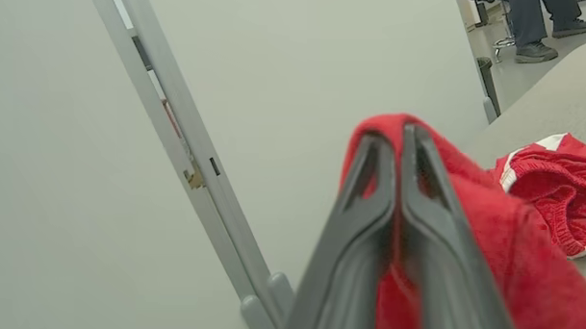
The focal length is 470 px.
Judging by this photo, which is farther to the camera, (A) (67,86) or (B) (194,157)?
(B) (194,157)

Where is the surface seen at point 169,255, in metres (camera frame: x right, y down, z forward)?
(-0.196, 0.147, 0.847)

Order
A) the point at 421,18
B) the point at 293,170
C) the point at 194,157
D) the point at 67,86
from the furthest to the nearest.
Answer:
the point at 421,18 > the point at 293,170 > the point at 194,157 > the point at 67,86

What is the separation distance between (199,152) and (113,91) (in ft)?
0.56

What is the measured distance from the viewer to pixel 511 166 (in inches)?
18.99

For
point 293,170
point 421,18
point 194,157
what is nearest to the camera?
point 194,157

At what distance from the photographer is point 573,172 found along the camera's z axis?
47.4 cm

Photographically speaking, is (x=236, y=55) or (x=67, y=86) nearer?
(x=67, y=86)

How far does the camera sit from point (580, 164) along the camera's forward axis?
1.542 feet

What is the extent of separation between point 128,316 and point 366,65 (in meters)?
0.72

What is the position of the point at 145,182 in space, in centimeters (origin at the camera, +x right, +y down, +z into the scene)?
(-23.1, 2.6, 82.5)

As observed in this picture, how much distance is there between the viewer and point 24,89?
2.372 feet

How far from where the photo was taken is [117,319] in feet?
2.61

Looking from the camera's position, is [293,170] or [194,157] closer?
[194,157]

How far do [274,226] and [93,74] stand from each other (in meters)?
0.42

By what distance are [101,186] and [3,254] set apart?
14.8 centimetres

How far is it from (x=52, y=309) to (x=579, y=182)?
2.340 feet

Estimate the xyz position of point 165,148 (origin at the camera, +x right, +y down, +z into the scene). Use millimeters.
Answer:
(-208, -29, 845)

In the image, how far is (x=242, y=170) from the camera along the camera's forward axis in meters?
0.93

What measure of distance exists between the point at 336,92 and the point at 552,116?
0.48m

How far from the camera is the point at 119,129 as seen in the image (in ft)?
2.63

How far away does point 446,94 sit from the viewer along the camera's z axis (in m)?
1.34

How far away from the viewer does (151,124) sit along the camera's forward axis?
0.83m
